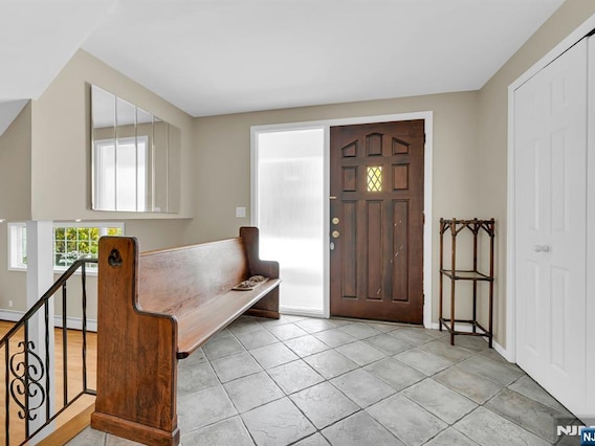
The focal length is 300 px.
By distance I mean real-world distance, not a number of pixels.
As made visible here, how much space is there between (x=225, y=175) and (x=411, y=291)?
2.50 metres

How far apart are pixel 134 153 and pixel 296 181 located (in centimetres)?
171

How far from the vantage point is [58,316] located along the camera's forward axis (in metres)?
4.67

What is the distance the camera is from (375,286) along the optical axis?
3325mm

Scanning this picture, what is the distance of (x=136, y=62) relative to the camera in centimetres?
244

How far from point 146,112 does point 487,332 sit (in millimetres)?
3807

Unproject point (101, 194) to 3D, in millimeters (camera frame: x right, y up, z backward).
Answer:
(-1629, 239, -2436)

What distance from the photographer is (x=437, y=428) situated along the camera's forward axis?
1632 mm

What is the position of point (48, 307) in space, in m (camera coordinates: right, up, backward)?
(-1.67, -0.56, -1.96)

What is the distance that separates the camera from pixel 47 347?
1.77m

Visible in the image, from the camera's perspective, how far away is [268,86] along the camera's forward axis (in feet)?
9.66

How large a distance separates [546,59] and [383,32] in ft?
3.45

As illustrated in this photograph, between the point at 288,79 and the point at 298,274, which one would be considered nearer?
the point at 288,79

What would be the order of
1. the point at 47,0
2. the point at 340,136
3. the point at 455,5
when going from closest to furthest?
the point at 47,0 < the point at 455,5 < the point at 340,136

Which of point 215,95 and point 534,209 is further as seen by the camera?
point 215,95

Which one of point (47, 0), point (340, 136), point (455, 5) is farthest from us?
point (340, 136)

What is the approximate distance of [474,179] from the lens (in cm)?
309

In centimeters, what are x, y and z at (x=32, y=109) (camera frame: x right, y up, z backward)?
(-174, 75, -192)

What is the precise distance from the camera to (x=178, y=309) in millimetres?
2058

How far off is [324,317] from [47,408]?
244 centimetres

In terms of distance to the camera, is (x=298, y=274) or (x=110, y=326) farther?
(x=298, y=274)

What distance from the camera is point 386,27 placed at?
2.08 meters

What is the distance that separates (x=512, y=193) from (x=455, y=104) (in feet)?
3.90
